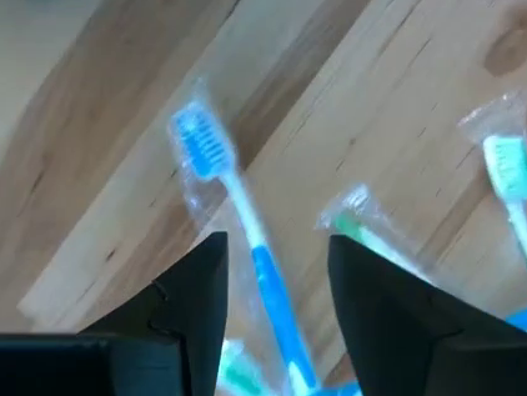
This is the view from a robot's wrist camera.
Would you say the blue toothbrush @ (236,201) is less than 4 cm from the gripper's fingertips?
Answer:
No
